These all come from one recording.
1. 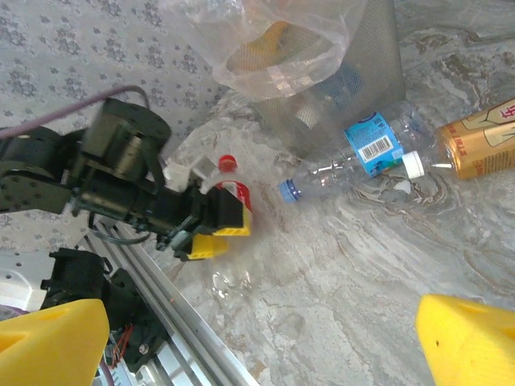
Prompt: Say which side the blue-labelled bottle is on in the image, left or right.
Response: right

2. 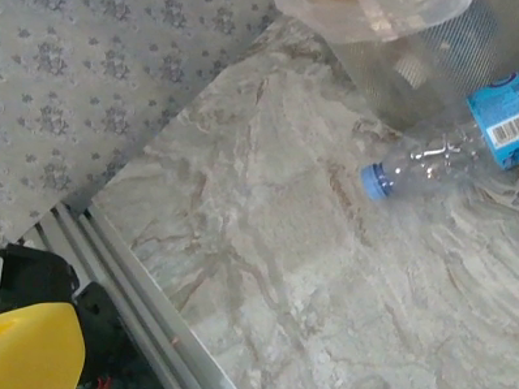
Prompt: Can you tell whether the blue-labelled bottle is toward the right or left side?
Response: right

